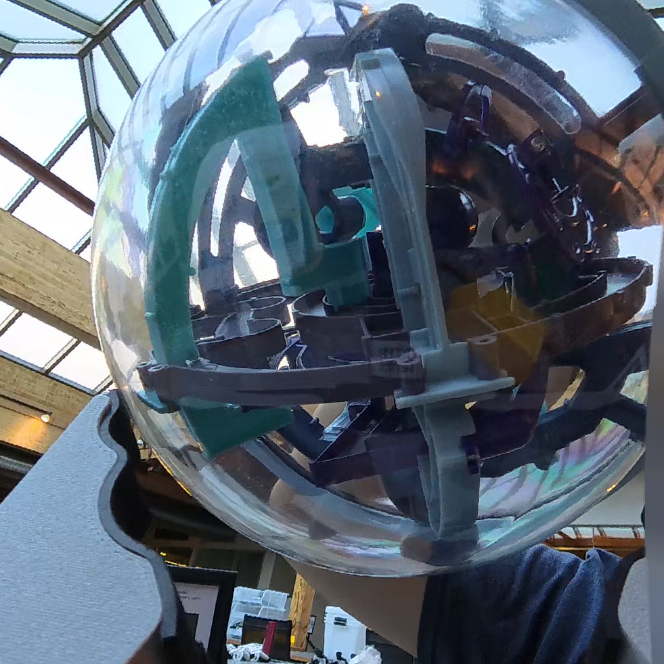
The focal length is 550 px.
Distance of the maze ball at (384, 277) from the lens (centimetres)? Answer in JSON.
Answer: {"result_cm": 10.0}
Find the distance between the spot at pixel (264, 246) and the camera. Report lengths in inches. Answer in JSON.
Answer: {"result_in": 4.2}
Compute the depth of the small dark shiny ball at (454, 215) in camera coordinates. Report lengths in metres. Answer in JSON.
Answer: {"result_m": 0.101}
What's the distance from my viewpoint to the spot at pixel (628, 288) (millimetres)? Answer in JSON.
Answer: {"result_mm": 102}
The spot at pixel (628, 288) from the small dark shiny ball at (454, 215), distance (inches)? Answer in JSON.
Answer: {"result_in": 1.5}
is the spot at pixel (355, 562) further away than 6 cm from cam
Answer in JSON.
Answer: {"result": true}
